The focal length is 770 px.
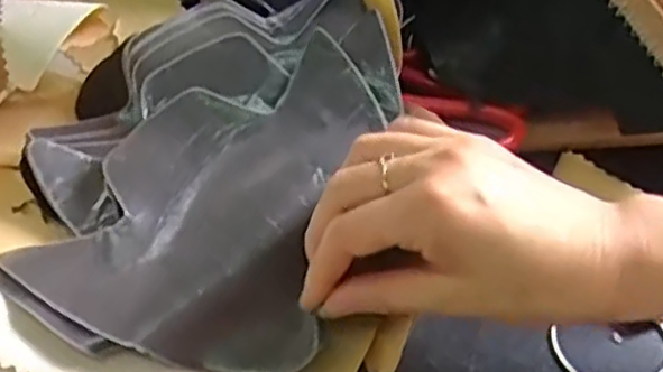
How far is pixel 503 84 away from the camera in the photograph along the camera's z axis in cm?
43.2

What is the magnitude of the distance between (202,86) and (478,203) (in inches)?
7.38

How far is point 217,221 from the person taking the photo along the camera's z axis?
1.196 feet

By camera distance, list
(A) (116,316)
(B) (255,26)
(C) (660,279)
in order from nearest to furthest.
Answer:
(C) (660,279)
(A) (116,316)
(B) (255,26)

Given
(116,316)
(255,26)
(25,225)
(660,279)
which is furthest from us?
(255,26)

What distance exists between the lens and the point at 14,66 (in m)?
0.426

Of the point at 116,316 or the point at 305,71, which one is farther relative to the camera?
the point at 305,71

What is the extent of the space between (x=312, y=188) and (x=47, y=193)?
0.442ft

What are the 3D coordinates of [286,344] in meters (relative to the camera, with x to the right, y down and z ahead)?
(-0.020, 0.070, 0.346)

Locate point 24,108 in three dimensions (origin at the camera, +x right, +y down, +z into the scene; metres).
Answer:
(-0.182, -0.046, 0.458)

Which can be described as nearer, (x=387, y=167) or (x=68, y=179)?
(x=387, y=167)

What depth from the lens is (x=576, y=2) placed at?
0.413 m

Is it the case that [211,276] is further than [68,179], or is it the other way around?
[68,179]

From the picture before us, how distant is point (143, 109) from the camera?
421 mm

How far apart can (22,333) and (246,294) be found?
9.7cm

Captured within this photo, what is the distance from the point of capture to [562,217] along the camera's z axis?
0.305 meters

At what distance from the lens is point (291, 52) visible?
0.418 metres

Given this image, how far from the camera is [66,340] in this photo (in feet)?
1.096

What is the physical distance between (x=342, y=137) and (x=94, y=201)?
130 millimetres

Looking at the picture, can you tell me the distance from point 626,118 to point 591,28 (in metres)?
0.053

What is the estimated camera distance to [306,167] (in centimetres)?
38.1

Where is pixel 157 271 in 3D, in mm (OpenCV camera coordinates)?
(-78, 39, 351)

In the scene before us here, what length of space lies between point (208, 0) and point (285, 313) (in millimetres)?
212
